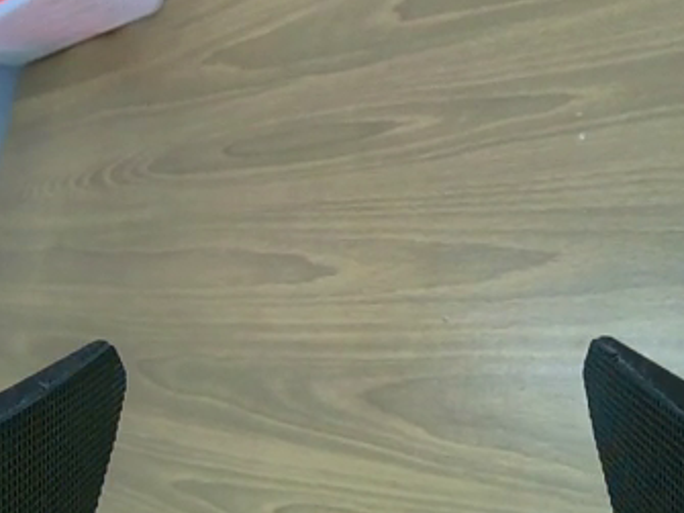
### What's nearer the camera in this picture, point [264, 444] or point [668, 289]?
A: point [668, 289]
B: point [264, 444]
A: point [668, 289]

### Give me the direct distance from point [264, 444] to point [354, 509].
A: 1 inch
B: 2 inches
C: 3 inches
D: 5 inches
C: 3 inches

### Now determine: point [611, 88] or point [13, 117], which is farther from the camera?
A: point [13, 117]
B: point [611, 88]
A: point [13, 117]

### Give the depth of point [589, 66] relative to the camera.
A: 14 inches
B: 24 inches
C: 8 inches
A: 14 inches

### which one closer to camera, point [354, 509] or point [158, 401]?
A: point [158, 401]
B: point [354, 509]
B: point [354, 509]

### Give me the direct distance from point [158, 401] to point [668, 289].
A: 28 inches
B: 14 inches
B: 14 inches

